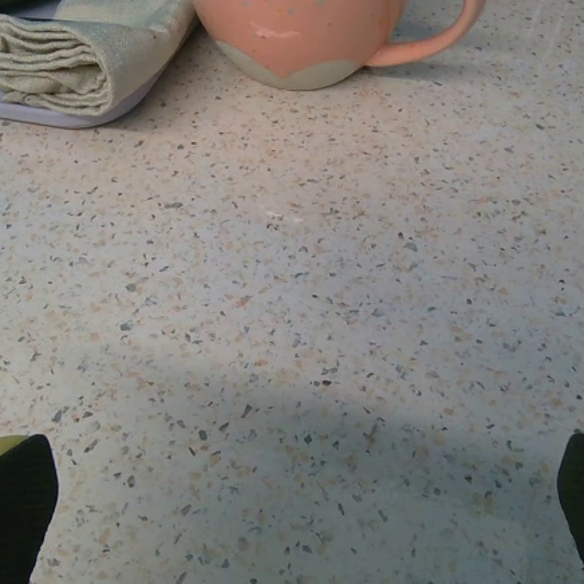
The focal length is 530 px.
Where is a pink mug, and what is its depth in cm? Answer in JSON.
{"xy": [304, 7], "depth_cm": 21.8}
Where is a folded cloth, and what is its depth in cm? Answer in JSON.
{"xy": [70, 48], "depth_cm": 21.6}
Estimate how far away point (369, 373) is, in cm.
17.8
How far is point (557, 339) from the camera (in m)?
0.186
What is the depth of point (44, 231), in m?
0.216
